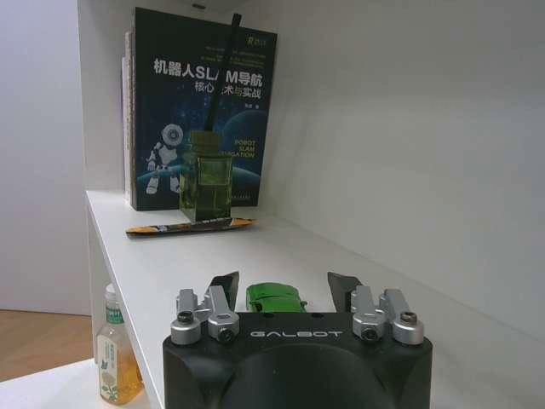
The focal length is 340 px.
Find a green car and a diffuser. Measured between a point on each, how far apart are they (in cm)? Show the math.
Green car: at (274, 296), depth ≈ 22.6 cm
Diffuser: at (205, 182), depth ≈ 41.0 cm
Difference across the image ≈ 12.2 cm
Depth difference = 41.0 - 22.6 = 18.4 cm
Total distance = √(difference across the image² + depth difference²) = √(12.2² + 18.4²) = 22.1 cm
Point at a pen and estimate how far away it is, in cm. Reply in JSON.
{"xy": [189, 227], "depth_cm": 39.2}
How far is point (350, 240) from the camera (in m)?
0.37
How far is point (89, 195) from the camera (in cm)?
54.3
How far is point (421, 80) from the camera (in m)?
0.29
